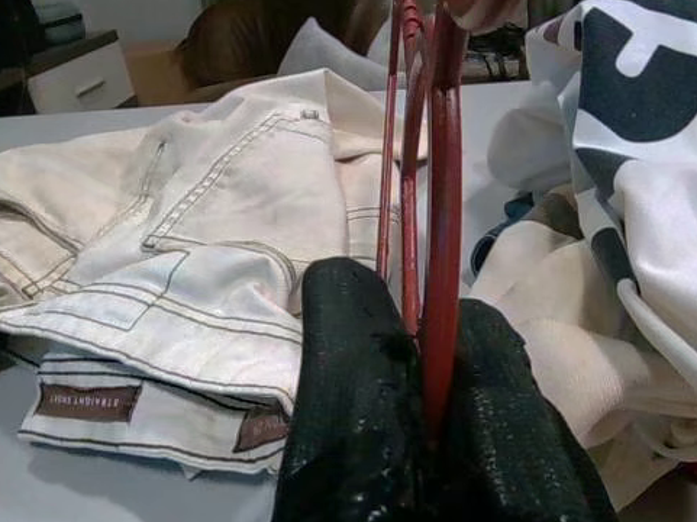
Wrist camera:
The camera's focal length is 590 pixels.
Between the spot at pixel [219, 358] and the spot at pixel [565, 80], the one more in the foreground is the spot at pixel [219, 358].
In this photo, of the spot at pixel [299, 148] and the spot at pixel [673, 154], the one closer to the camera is the spot at pixel [673, 154].
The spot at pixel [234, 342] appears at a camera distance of 9.1 inches.
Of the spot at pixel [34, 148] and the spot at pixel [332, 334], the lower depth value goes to the spot at pixel [332, 334].
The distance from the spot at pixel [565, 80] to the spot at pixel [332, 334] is 10.1 inches.
